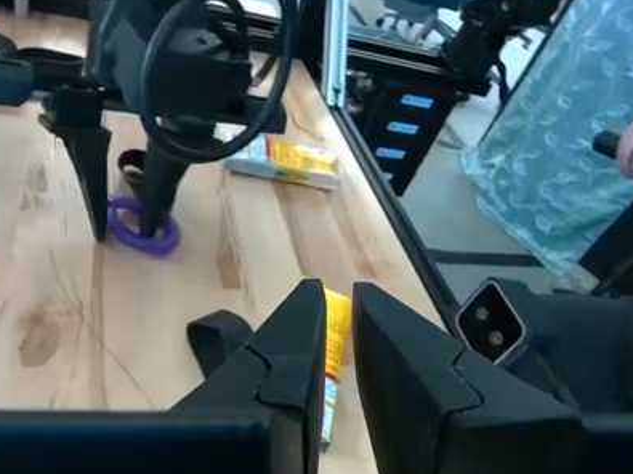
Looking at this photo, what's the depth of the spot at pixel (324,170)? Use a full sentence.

From the look of it, the spot at pixel (324,170) is 0.426 metres from the camera.

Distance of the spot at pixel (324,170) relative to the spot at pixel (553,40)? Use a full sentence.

From the spot at pixel (553,40) to the spot at pixel (324,170) it is 1.989 metres.

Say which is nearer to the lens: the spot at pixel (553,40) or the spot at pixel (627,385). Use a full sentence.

Checking the spot at pixel (553,40) against the spot at pixel (627,385), the one with less depth is the spot at pixel (627,385).

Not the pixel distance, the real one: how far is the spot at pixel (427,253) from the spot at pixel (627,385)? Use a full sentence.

The straight-line distance between the spot at pixel (427,253) and the spot at pixel (627,385) is 0.422 metres.

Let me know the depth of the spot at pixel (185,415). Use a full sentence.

The distance from the camera to the spot at pixel (185,415) comes out to 0.037 metres.

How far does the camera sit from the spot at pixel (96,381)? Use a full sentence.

Seen from the camera, the spot at pixel (96,381) lies at a depth of 0.247 metres.

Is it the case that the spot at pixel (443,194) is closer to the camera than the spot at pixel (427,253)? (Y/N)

N

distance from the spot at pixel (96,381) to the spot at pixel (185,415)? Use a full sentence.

The 3D distance between the spot at pixel (96,381) and the spot at pixel (185,415) comes to 0.238 metres.

